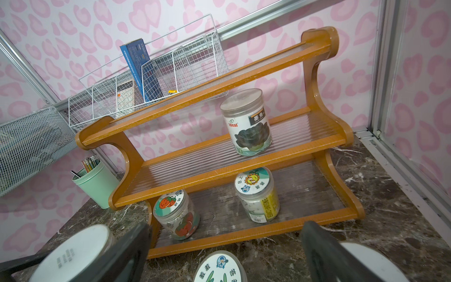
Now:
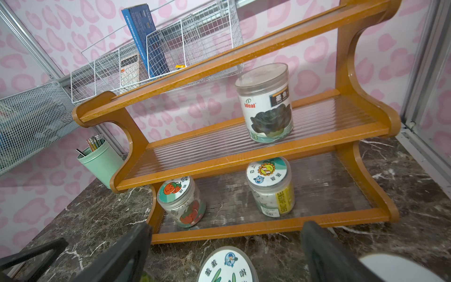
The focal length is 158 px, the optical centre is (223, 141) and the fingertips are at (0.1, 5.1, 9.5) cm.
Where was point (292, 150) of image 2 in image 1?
[270, 161]
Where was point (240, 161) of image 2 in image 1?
[228, 173]
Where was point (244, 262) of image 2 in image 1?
[234, 263]
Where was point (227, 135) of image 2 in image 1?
[217, 150]
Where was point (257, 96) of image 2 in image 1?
[238, 117]
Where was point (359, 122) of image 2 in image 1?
[326, 134]
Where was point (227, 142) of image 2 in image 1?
[217, 157]
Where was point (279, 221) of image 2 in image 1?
[266, 226]
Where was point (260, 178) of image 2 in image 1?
[247, 188]
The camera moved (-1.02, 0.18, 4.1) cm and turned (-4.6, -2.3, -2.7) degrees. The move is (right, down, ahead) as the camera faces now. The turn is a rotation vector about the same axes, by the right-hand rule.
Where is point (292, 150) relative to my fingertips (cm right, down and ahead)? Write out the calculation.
Match in image 1: (270, 161)
Lens distortion: small
With the camera's turn undone = (270, 161) rotated by (4.6, 2.3, 2.7) degrees = (276, 151)
Disparity in x = 276 - 292 = -16 px
Pixels from centre = 276 - 223 = 53 px
Depth = (focal length * move right - pixels from centre * move ahead) / disparity = (158 * (-1.02) - 53 * 4.1) / (-16) = (-161.16 - 217.3) / (-16) = -378.46 / (-16) = 23.7 cm
Right of the camera: about 10.2 cm
Down from the camera: about 1.2 cm
Offset = (right, down, depth) - fingertips = (10.2, 1.2, 23.7) - (0.1, 5.1, 9.5) = (10.1, -3.9, 14.2) cm
Between the fingers? no
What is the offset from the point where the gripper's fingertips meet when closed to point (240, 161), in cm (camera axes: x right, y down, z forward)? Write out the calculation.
Match in image 1: (228, 173)
Lens distortion: small
With the camera's turn undone = (228, 173) rotated by (4.6, 2.3, 2.7) degrees = (233, 160)
Disparity in x = 233 - 240 = -7 px, too small to triangulate
Depth by eye: about 26.4 cm
Right of the camera: about 2.8 cm
Down from the camera: about 3.1 cm
Offset = (right, down, depth) - fingertips = (2.8, 3.1, 26.4) - (0.1, 5.1, 9.5) = (2.7, -2.0, 16.9) cm
Between the fingers? no
